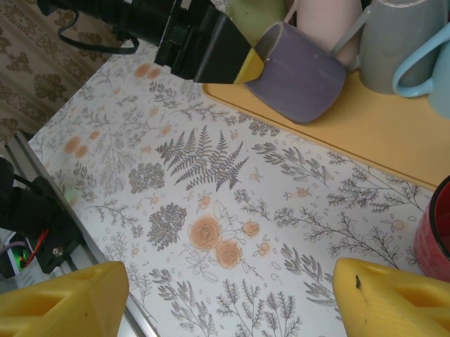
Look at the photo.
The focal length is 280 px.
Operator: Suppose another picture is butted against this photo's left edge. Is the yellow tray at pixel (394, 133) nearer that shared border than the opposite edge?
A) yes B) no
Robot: B) no
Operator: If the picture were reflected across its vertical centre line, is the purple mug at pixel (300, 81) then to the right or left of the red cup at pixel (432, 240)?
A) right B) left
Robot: A) right
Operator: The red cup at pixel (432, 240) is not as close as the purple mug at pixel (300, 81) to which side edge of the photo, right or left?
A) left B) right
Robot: A) left
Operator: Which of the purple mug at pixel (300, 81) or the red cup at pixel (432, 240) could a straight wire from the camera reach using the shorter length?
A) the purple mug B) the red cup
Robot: B) the red cup
